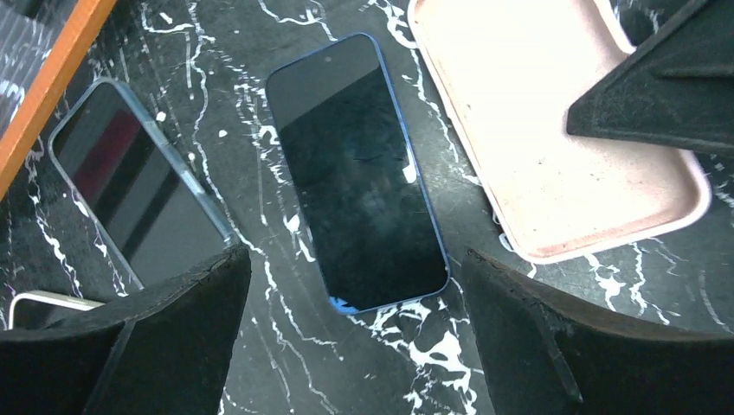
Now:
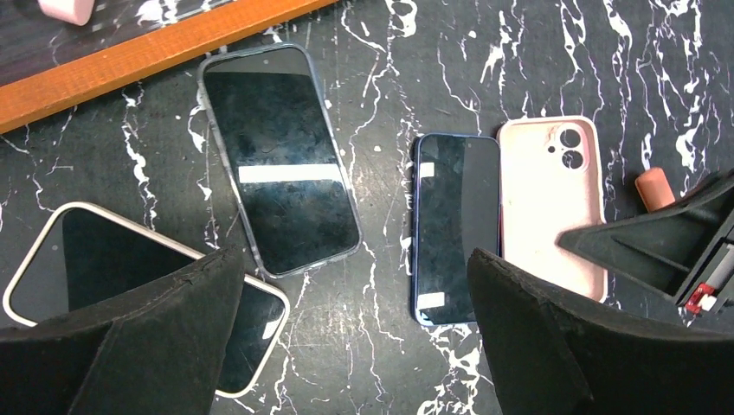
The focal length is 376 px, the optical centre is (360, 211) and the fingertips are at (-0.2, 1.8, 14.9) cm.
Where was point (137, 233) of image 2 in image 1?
[65, 306]
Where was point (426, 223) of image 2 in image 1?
[303, 183]
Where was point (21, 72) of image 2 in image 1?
out of view
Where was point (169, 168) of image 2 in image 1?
[73, 240]
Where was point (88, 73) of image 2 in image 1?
out of view
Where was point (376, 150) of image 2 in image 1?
[221, 135]
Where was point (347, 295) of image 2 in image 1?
[251, 306]
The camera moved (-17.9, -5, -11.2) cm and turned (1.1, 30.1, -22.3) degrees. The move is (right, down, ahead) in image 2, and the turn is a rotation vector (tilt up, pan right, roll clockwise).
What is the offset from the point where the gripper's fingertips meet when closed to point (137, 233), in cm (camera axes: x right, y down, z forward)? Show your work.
Match in image 1: (65, 306)
Lens distortion: small
With the camera's turn undone = (65, 306) rotated by (-1.1, -30.1, 22.3) degrees = (-632, 100)
Shift in x = -632 − 137 = -769 px
Pixels from centre = -632 − 360 = -992 px
Depth = (focal length × move right − pixels from centre × move ahead) / shift = (376 × (-17.9) − (-992) × (-11.2)) / (-769) = (-6730.4 − 11110.4) / (-769) = -17840.8 / (-769) = 23.2 cm
Right of the camera ≈ -14.0 cm
Down from the camera ≈ 1.4 cm
From the fingertips = (right, down, depth) − fingertips = (-14.0, 1.4, 23.2) − (-0.2, 1.8, 14.9) = (-13.8, -0.4, 8.3) cm
Between the fingers? no
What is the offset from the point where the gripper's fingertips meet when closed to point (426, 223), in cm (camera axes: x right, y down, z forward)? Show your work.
Match in image 1: (303, 183)
Lens distortion: small
With the camera's turn undone = (303, 183) rotated by (-1.1, -30.1, 22.3) degrees = (85, 115)
Shift in x = 85 − 426 = -341 px
Pixels from centre = 85 − 360 = -275 px
Depth = (focal length × move right − pixels from centre × move ahead) / shift = (376 × (-17.9) − (-275) × (-11.2)) / (-341) = (-6730.4 − 3080) / (-341) = -9810.4 / (-341) = 28.8 cm
Right of the camera = (x − centre x) × depth / focal length = (426 − 360) × 28.8 / 376 = 5.1 cm
Down from the camera = (y − centre y) × depth / focal length = (223 − 211) × 28.8 / 376 = 0.9 cm
From the fingertips = (right, down, depth) − fingertips = (5.1, 0.9, 28.8) − (-0.2, 1.8, 14.9) = (5.3, -0.9, 13.9) cm
Between the fingers? no
